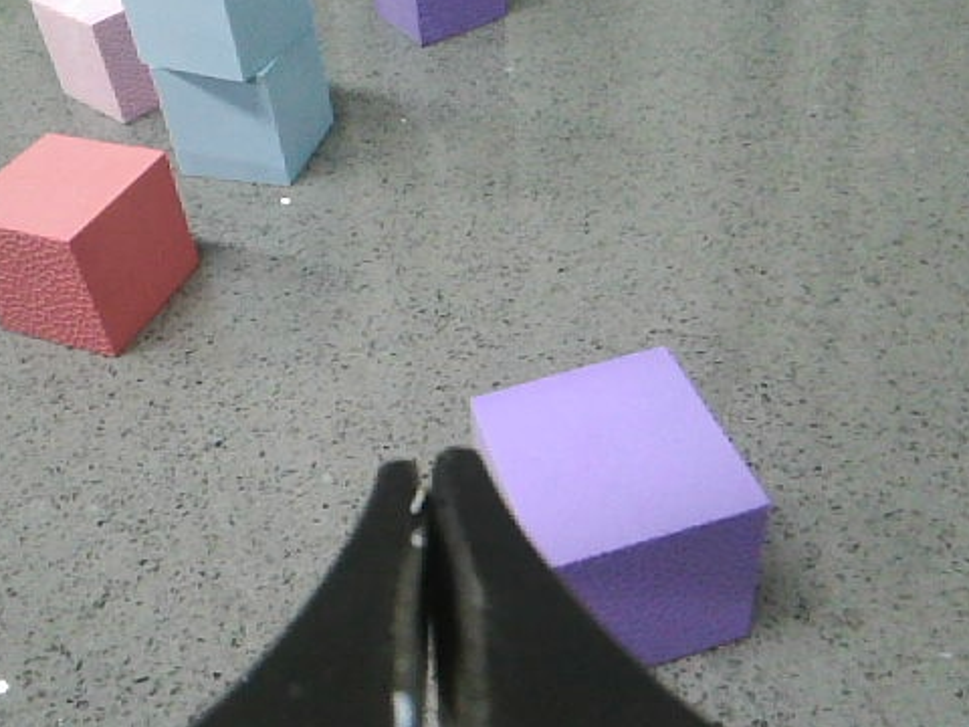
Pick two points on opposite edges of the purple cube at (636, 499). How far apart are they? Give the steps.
Real size ≈ 8.9 cm
Endpoints: (553, 376), (733, 641)
Size in the image = √((733 - 553)² + (641 - 376)²) = 320 px
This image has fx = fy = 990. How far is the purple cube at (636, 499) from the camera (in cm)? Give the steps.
Distance = focal length · real size / size in the image = 990 · 8.9 / 320 = 27.5 cm
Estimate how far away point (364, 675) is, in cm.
7.2
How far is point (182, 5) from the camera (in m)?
0.43
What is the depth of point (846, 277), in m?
0.40
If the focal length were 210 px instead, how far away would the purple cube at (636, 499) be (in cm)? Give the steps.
Distance = focal length · real size / size in the image = 210 · 8.9 / 320 = 5.8 cm
